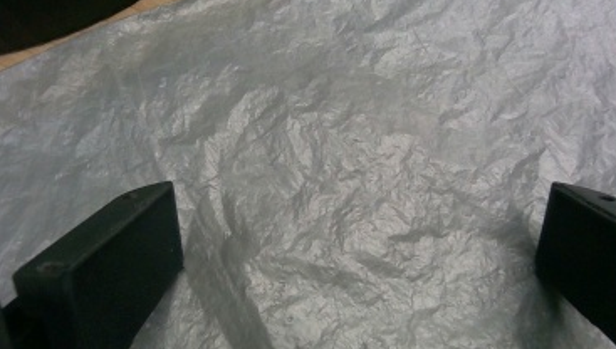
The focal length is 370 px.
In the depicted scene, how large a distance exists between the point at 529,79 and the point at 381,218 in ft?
0.235

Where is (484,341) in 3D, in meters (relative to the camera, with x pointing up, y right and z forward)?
(-0.041, 0.043, 0.087)

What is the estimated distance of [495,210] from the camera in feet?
0.325

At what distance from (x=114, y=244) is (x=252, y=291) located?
40 mm

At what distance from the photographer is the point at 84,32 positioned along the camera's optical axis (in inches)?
5.22

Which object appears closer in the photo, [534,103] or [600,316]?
[600,316]

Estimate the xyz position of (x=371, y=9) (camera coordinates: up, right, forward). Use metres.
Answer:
(0.062, 0.024, 0.134)

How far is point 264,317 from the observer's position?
9.0 cm

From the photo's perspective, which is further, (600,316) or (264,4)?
(264,4)

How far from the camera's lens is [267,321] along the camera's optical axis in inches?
3.54

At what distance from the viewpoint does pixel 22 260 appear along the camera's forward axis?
100mm

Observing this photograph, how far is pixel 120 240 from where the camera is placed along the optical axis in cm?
6.4

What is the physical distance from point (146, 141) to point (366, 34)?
0.270ft

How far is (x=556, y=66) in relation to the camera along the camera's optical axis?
12.0cm

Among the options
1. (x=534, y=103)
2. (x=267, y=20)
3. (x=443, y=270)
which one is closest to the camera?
(x=443, y=270)

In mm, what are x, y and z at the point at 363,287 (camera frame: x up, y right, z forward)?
(-29, 14, 92)

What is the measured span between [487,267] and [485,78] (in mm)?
63

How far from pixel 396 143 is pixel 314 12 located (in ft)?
0.202

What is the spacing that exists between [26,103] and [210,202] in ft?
0.235

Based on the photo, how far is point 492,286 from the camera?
0.299ft

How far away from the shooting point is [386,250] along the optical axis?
96 mm

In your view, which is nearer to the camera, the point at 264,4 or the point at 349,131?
the point at 349,131

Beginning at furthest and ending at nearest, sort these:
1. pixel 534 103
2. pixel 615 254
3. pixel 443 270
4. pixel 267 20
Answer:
pixel 267 20 > pixel 534 103 > pixel 443 270 > pixel 615 254
